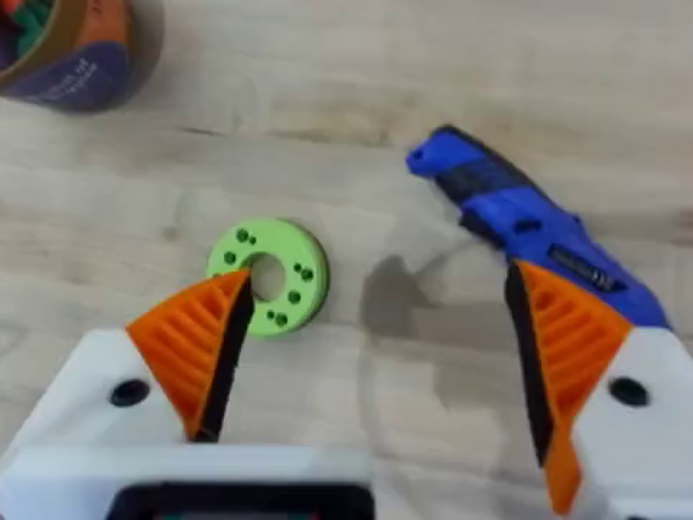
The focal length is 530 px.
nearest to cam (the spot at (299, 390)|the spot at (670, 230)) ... the spot at (670, 230)
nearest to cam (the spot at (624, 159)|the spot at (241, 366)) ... the spot at (624, 159)
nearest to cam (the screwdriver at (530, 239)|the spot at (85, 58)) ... the screwdriver at (530, 239)
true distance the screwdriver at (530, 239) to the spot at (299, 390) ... 20.1 cm
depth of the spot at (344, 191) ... 39.5 cm
